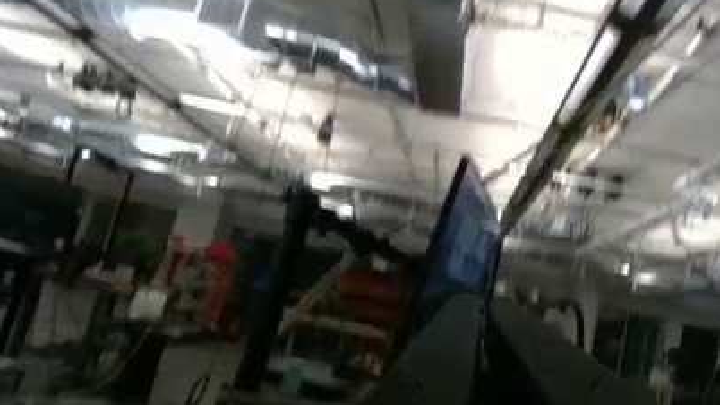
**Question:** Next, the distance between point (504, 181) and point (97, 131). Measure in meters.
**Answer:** 3.28m

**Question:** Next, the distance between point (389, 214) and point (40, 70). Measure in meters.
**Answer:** 3.04m

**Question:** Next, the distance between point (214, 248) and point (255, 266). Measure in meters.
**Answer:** 0.34m

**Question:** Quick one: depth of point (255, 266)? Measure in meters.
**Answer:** 4.71m

